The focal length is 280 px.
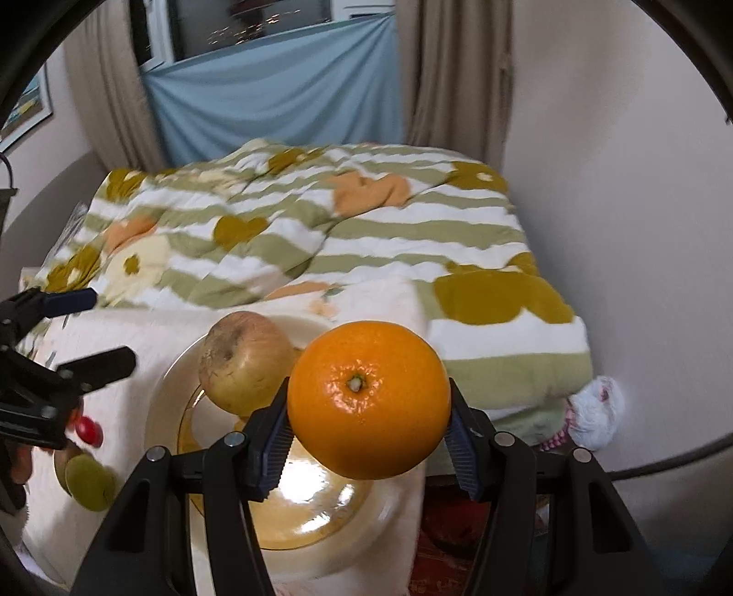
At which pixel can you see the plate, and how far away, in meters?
[161,404], 0.173 meters

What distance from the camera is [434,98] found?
865mm

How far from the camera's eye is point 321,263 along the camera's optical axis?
22.82 inches

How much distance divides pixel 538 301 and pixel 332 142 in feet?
4.113

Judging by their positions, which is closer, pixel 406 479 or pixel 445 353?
pixel 406 479

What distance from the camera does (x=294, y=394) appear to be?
0.282ft

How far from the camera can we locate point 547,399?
336 mm

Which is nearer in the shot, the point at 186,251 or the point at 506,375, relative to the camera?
the point at 506,375

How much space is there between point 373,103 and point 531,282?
3.807ft

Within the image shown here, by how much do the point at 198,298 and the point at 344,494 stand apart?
0.454 metres

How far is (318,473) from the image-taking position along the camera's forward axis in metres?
0.167

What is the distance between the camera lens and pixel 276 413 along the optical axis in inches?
3.40

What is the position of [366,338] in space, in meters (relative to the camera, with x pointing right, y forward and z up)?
(0.000, 0.090, -0.008)

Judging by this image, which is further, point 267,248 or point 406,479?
point 267,248

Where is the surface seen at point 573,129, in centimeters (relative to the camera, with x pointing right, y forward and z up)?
(53.8, 46.2, 47.8)

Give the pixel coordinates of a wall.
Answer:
[619,184]

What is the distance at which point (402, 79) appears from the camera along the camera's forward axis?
33.56 inches

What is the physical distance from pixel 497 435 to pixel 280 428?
0.223ft

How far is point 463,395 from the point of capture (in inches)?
13.63
